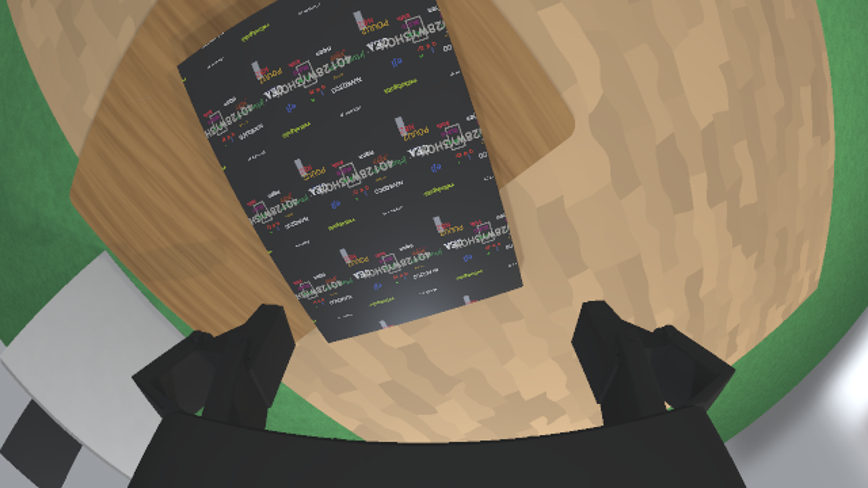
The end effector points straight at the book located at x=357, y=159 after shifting 4.2 centimetres left and 2.9 centimetres up.
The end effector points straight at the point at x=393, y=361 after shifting 3.3 centimetres left and 14.5 centimetres down.
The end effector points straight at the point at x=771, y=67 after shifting 28.8 centimetres right and 13.1 centimetres up.
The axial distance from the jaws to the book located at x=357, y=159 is 10.5 centimetres.
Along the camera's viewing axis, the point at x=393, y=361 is 28.2 centimetres out.
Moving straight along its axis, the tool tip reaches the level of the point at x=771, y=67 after 13.0 centimetres.
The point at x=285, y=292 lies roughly 17.3 centimetres from the fingertips.
